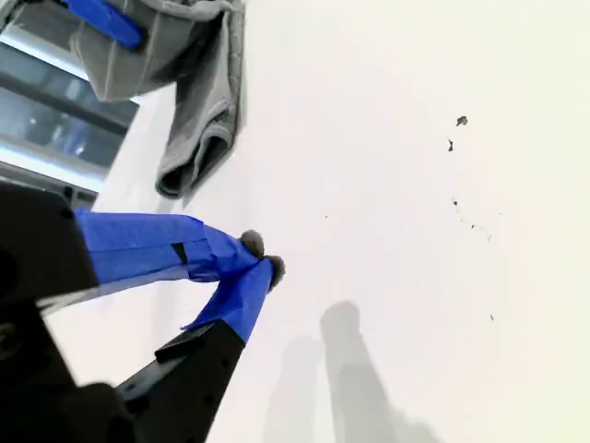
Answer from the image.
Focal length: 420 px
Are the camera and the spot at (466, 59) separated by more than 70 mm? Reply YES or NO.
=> YES
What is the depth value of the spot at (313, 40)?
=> The camera is separated from the spot at (313, 40) by 23.9 cm.
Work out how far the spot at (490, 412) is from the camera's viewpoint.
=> The spot at (490, 412) sits 10.3 cm from the camera.
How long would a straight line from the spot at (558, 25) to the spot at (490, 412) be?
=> The 3D distance between the spot at (558, 25) and the spot at (490, 412) comes to 10.8 cm.
